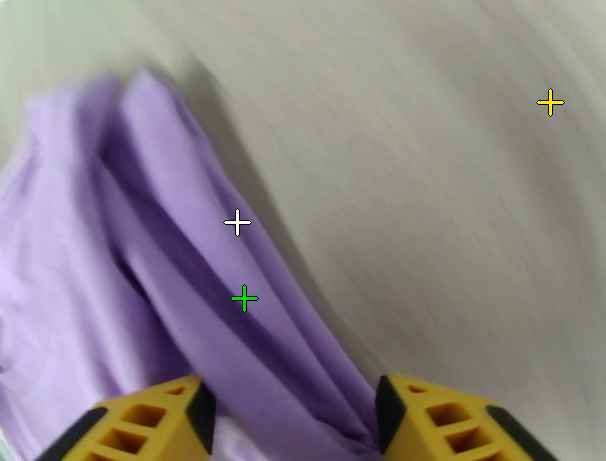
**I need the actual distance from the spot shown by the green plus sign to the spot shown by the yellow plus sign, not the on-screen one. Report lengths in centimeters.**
14.1 centimeters

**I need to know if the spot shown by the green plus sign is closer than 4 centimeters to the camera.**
no

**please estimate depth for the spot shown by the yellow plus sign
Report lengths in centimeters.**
8.9 centimeters

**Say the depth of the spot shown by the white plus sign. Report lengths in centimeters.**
10.2 centimeters

